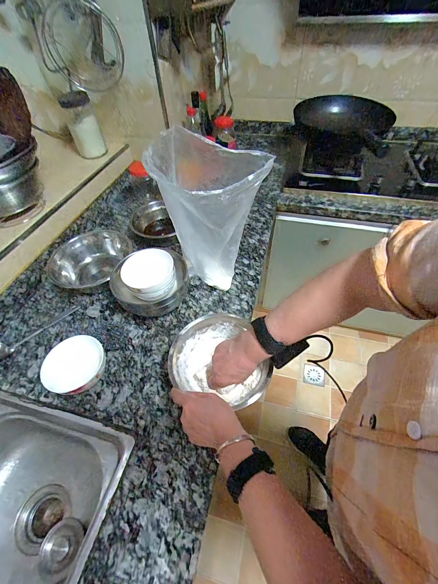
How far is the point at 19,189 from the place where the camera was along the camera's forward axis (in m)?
0.66

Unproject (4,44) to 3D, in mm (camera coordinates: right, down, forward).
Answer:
(-674, -779, 790)

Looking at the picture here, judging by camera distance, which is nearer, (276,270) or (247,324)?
(247,324)

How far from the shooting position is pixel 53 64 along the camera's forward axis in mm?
810

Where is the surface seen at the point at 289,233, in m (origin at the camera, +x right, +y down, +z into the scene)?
(0.290, -0.237, 1.026)

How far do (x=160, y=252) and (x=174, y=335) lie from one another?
200 millimetres

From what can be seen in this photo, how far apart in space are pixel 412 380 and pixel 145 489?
1.433ft

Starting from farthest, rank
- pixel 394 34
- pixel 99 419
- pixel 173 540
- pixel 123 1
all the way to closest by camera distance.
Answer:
pixel 394 34, pixel 123 1, pixel 99 419, pixel 173 540

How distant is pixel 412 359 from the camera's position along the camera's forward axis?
0.705ft

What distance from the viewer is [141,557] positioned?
0.37 metres

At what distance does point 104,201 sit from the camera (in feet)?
3.00

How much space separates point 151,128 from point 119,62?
0.21 metres

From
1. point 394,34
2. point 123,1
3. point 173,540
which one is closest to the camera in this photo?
point 173,540

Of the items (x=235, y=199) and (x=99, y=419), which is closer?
(x=235, y=199)

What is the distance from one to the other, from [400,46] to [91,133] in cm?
117.9

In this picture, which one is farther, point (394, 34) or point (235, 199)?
point (394, 34)

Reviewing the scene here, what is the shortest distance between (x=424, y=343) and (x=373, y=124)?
132.7cm

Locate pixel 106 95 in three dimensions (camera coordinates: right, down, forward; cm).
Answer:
(-38.7, -67.3, 86.3)

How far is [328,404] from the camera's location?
121.8 cm

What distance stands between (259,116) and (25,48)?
1019 mm

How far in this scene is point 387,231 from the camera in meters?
0.90

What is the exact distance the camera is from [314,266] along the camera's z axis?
42.78 inches

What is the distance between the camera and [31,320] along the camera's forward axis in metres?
0.65
